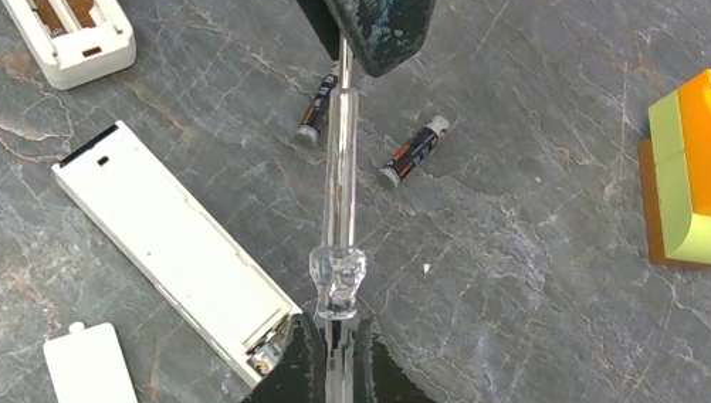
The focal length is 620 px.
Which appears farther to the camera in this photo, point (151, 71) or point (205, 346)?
point (151, 71)

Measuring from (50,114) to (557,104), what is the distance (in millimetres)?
230

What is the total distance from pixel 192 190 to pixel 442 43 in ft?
0.465

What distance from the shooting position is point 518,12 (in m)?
0.325

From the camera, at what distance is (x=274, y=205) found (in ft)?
0.820

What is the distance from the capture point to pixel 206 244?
8.36 inches

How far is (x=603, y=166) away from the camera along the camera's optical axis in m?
0.307

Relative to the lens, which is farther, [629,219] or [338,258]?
[629,219]

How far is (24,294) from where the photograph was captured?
211 millimetres

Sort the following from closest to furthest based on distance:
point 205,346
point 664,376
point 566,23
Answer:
point 205,346, point 664,376, point 566,23

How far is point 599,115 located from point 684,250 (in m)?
0.080

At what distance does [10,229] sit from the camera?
0.713ft

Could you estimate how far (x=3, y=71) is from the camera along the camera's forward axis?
9.33 inches

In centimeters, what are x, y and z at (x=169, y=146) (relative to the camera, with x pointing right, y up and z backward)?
(-7.4, 2.1, -24.5)

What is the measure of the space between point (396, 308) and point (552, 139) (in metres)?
0.121

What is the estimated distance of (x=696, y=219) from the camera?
276 mm

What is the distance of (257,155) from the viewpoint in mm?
255

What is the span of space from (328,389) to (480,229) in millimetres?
190

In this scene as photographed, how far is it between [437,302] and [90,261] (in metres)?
0.137

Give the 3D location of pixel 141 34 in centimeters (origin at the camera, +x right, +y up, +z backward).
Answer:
(-8.9, 6.8, -25.9)

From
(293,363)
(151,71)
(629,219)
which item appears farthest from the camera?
(629,219)

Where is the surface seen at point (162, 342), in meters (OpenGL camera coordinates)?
(-0.070, -0.051, -0.218)

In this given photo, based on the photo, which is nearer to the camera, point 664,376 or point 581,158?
point 664,376
